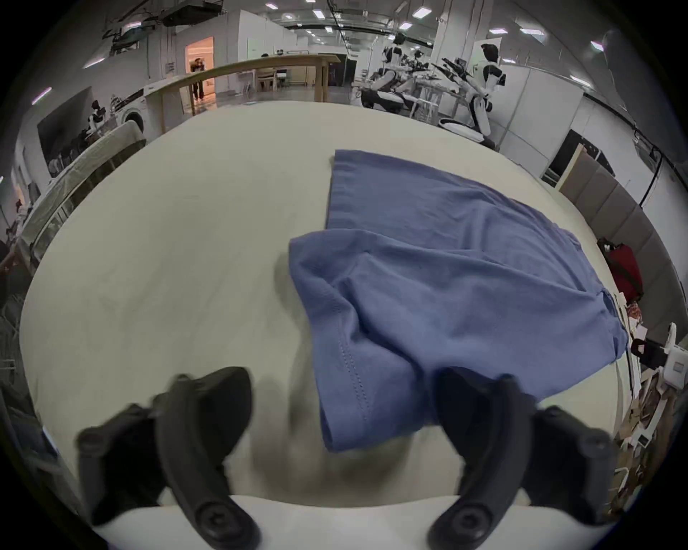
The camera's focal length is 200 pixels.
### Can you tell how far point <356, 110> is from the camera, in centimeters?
Somewhere near 58.3 cm.

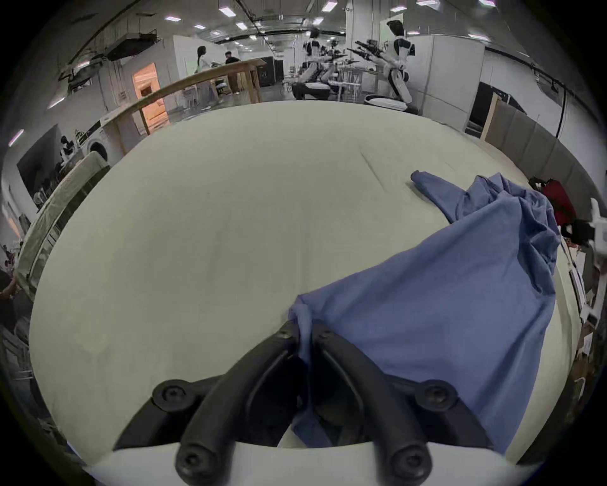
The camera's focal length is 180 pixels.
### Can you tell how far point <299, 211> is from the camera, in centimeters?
Somewhere near 17.7 cm.

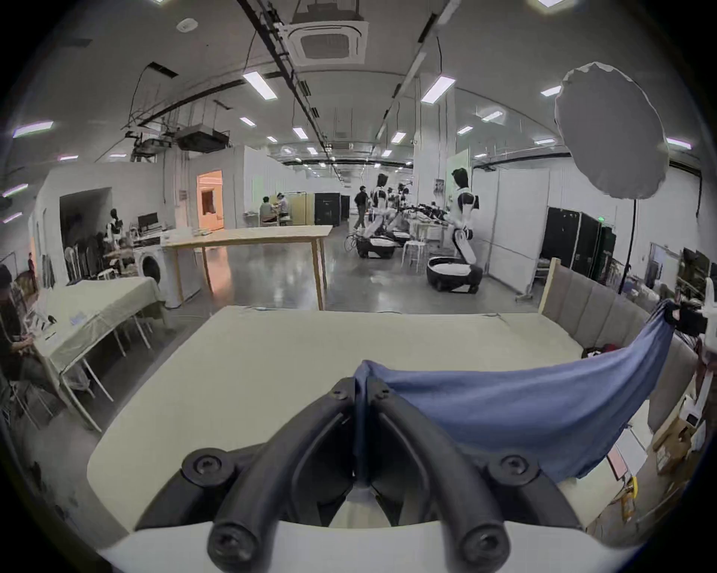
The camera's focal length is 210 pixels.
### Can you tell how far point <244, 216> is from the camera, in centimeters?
Somewhere near 589.7 cm.

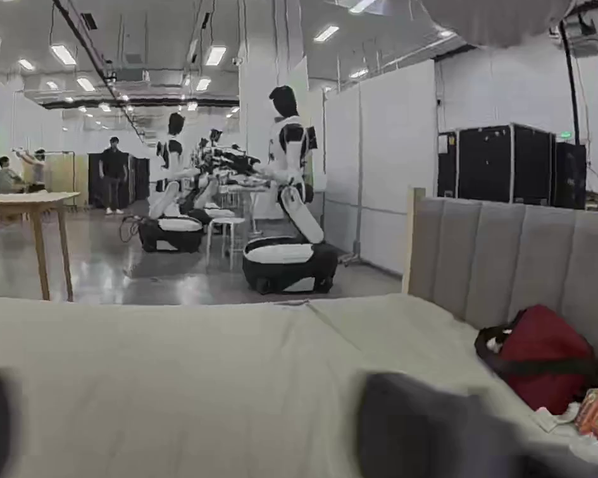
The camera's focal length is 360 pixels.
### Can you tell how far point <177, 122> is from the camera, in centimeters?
Somewhere near 365.8 cm.

